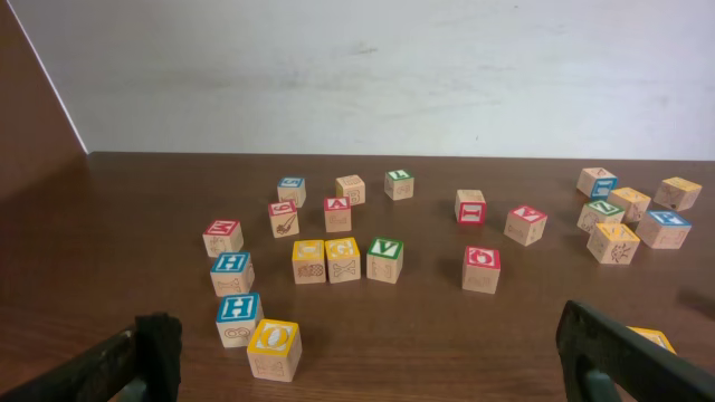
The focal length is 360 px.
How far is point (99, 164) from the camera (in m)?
0.650
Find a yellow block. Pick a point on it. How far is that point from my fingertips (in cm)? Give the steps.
Where the fingertips would meet: pixel (353, 330), depth: about 9.5 cm
Yellow block: pixel (274, 335), depth: about 26.5 cm
Forward = object depth - fingertip depth = 26.5 - 9.5 = 17.0 cm
Right of the fingertips: about -6.0 cm
Down from the fingertips: about 6.4 cm
Total distance = sqrt(forward^2 + right^2 + down^2) = sqrt(17.0^2 + (-6.0)^2 + 6.4^2) = 19.1 cm
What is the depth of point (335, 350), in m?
0.290
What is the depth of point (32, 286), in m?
0.369
